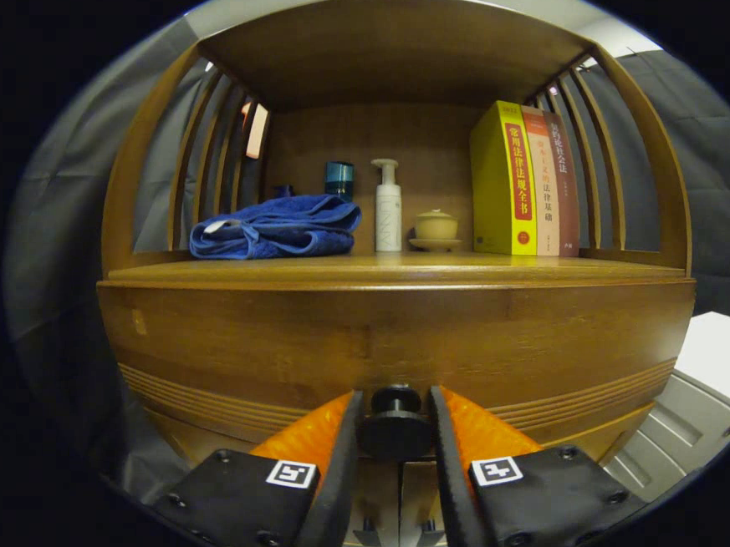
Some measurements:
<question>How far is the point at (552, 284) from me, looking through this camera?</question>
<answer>5.1 inches</answer>
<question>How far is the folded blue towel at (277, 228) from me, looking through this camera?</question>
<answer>10.4 inches</answer>
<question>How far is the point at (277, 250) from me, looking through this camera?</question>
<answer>10.6 inches</answer>
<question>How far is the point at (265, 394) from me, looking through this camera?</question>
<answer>6.1 inches</answer>
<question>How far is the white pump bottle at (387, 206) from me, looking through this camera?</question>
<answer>18.4 inches</answer>
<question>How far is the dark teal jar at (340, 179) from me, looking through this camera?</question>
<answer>18.0 inches</answer>
